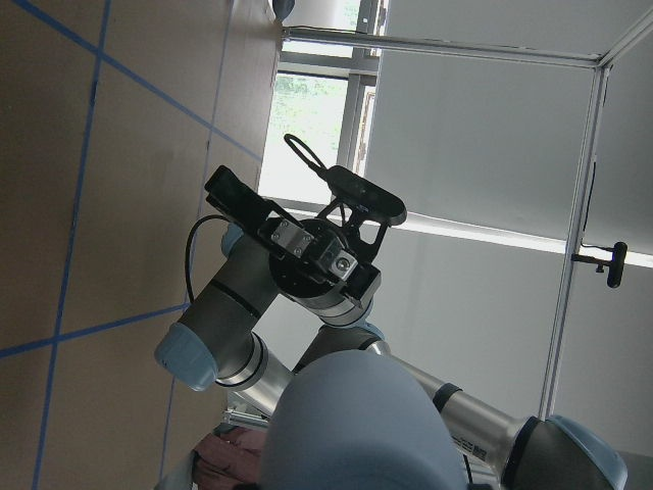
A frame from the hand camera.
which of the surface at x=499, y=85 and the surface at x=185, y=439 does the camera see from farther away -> The surface at x=499, y=85
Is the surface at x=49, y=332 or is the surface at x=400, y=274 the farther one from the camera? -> The surface at x=400, y=274
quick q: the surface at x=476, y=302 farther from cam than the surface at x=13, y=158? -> Yes
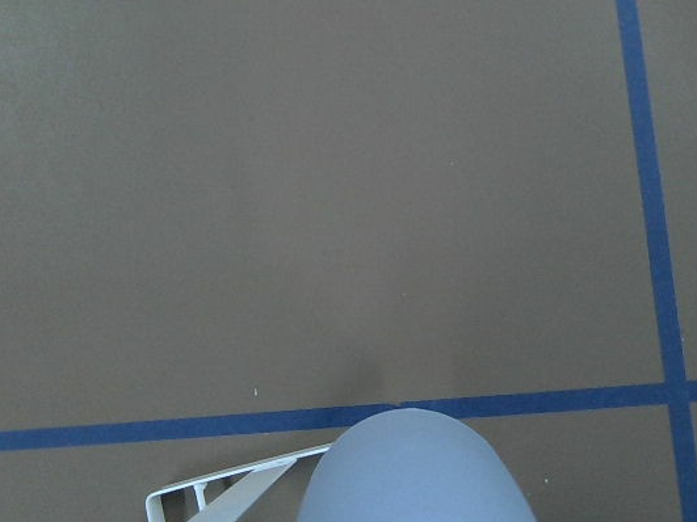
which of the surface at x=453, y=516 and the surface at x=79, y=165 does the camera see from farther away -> The surface at x=79, y=165
